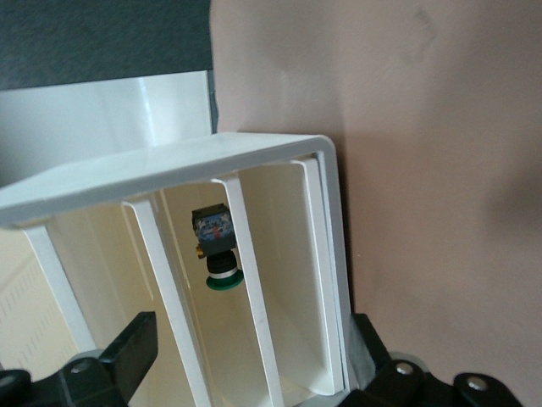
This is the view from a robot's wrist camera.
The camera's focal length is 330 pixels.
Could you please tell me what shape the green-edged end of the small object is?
The green-edged end is round, like a disc.
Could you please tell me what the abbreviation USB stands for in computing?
Universal Serial Bus
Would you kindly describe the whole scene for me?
A white bin split into compartments by upright dividers sits beside a plain pinkish-beige surface. One compartment holds a small dark object with a green end, and black gripper parts reach in from the bottom corners. A dark textured surface is visible at the top left.
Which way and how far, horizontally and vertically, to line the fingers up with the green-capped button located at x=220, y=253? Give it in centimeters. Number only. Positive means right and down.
-4.1, -0.5
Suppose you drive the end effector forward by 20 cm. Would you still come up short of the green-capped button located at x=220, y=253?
No
